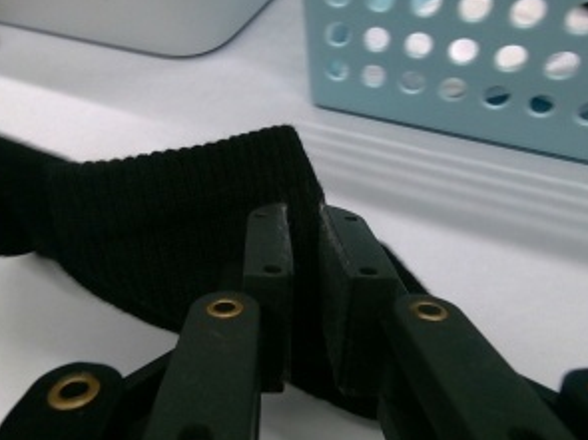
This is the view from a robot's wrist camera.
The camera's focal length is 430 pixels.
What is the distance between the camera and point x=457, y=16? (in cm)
I'd estimate 14.3 centimeters.
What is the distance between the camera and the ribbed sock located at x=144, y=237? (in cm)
I'd estimate 12.9 centimeters.
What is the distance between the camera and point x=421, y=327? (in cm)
I'd estimate 6.6 centimeters.
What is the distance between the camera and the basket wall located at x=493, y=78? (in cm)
I'd estimate 15.4 centimeters.
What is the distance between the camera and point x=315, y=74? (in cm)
I'd estimate 18.3 centimeters.
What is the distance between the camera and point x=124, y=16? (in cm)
I'd estimate 21.7 centimeters.
